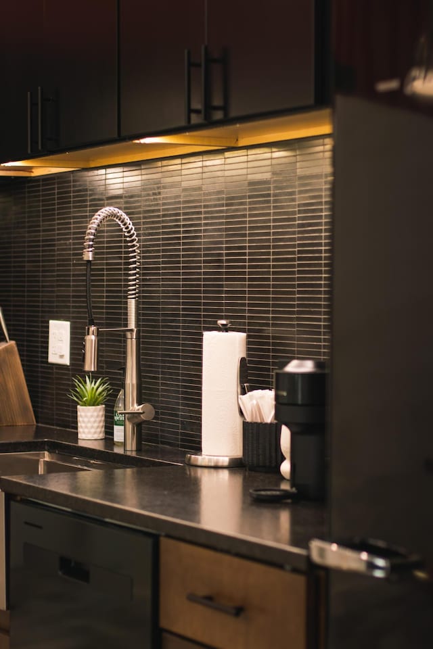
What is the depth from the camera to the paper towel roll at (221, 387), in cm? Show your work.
Opposite edges: (224, 331), (222, 456)
Physical size across the line of sight ~ 31.6 cm
Size in the image = sqrt((224 - 222)**2 + (456 - 331)**2) = 125 px
Focal length ~ 950 px
Distance = focal length * physical size / size in the image = 950 * 31.6 / 125 = 240.2 cm
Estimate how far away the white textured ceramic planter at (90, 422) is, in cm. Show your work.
Opposite edges: (90, 406), (90, 440)
Physical size across the line of sight ~ 10.9 cm
Size in the image = 440 - 406 = 34 px
Distance = focal length * physical size / size in the image = 950 * 10.9 / 34 = 304.6 cm
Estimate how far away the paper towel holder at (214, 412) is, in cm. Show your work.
Opposite edges: (219, 340), (213, 467)
Physical size across the line of sight ~ 32.1 cm
Size in the image = sqrt((219 - 213)**2 + (467 - 340)**2) = 127 px
Distance = focal length * physical size / size in the image = 950 * 32.1 / 127 = 240.1 cm
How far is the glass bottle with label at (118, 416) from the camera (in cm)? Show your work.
Opposite edges: (120, 389), (120, 444)
Physical size across the line of sight ~ 16.5 cm
Size in the image = 444 - 389 = 55 px
Distance = focal length * physical size / size in the image = 950 * 16.5 / 55 = 285.0 cm
